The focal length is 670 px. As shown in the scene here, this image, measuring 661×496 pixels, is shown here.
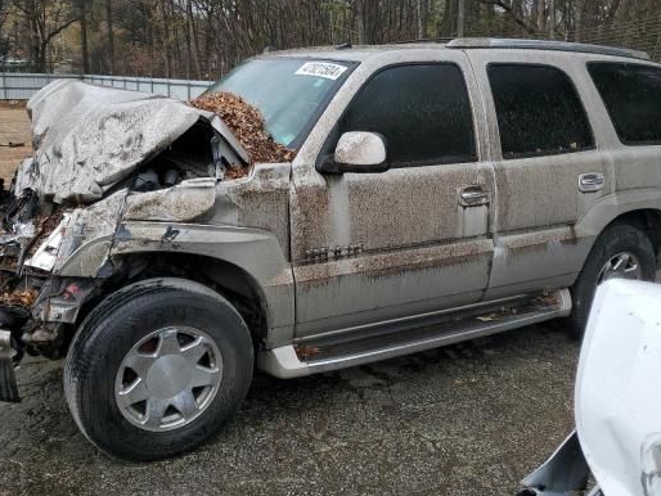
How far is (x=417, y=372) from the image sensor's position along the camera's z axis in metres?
4.11

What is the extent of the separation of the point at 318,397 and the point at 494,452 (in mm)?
997

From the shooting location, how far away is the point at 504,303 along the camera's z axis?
4.18m

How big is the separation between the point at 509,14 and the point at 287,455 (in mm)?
15249

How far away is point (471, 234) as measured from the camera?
379 cm

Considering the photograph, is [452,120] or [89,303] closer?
[89,303]

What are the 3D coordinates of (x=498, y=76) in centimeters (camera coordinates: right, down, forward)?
(99, -101, 392)

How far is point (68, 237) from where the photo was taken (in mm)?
2826

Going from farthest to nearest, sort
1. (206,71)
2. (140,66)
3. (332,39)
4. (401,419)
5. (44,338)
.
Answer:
1. (140,66)
2. (206,71)
3. (332,39)
4. (401,419)
5. (44,338)

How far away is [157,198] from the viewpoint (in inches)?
115

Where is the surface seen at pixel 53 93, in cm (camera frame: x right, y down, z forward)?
(-170, -95, 404)

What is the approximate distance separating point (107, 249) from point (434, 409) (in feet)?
6.35

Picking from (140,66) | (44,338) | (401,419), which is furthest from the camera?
(140,66)

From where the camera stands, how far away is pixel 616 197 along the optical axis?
14.3ft

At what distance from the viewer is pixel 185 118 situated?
3043mm

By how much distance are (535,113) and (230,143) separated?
1.95 m

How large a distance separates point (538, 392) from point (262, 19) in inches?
563

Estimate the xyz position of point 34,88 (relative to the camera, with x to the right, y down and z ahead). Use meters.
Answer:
(-15.39, -8.31, 34.15)

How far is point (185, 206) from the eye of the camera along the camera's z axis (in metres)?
2.96

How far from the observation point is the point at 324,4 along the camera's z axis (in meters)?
14.0

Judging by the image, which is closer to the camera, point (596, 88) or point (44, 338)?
point (44, 338)

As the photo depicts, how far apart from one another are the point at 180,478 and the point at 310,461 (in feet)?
1.96

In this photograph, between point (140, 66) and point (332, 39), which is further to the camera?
point (140, 66)
